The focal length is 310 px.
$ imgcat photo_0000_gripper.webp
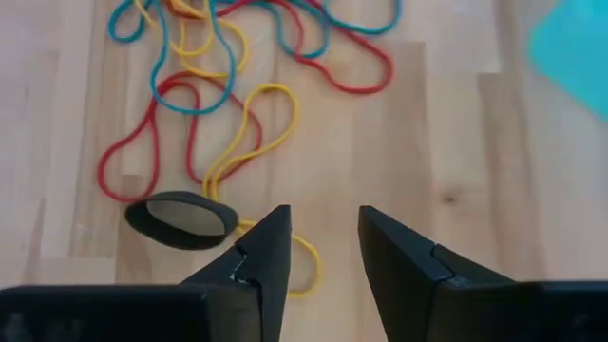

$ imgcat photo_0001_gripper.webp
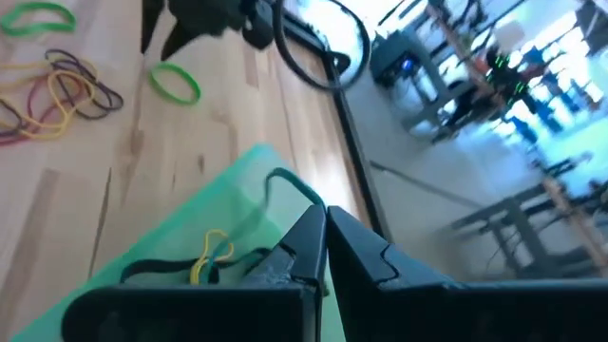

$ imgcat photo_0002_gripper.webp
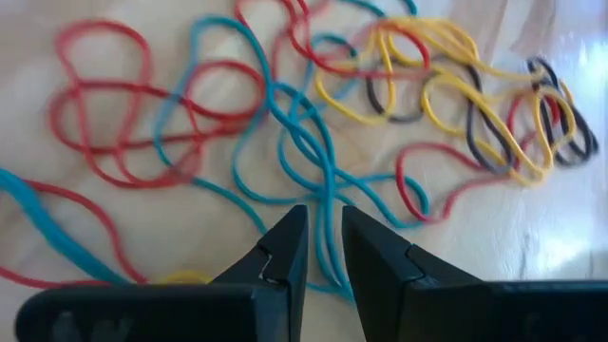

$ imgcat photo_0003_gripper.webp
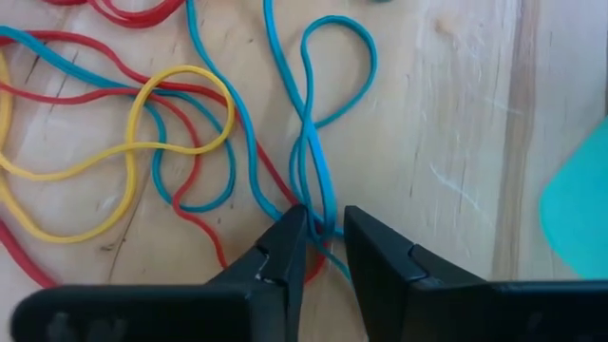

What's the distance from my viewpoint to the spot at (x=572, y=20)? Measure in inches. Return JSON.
{"estimate_in": 5}
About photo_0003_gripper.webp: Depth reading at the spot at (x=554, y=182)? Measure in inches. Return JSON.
{"estimate_in": 5}
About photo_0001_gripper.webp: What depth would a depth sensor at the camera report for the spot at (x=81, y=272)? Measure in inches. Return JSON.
{"estimate_in": 9}
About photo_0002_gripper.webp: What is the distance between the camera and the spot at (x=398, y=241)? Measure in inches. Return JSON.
{"estimate_in": 3}
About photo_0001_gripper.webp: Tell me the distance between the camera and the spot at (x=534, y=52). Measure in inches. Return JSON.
{"estimate_in": 128}
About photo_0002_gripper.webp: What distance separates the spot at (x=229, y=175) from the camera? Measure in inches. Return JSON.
{"estimate_in": 5}
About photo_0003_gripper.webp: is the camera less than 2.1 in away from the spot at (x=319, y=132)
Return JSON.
{"estimate": false}
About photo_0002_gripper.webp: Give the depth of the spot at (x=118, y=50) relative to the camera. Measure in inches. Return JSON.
{"estimate_in": 5}
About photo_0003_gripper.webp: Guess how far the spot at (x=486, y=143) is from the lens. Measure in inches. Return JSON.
{"estimate_in": 5}
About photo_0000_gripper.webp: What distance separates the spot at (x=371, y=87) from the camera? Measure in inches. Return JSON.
{"estimate_in": 7}
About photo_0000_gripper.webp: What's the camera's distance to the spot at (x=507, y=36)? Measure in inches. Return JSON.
{"estimate_in": 7}
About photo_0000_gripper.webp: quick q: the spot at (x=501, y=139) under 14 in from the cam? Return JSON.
{"estimate": true}
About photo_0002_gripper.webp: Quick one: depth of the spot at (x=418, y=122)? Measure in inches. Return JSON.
{"estimate_in": 6}
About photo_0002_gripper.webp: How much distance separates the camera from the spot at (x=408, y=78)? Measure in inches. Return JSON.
{"estimate_in": 7}
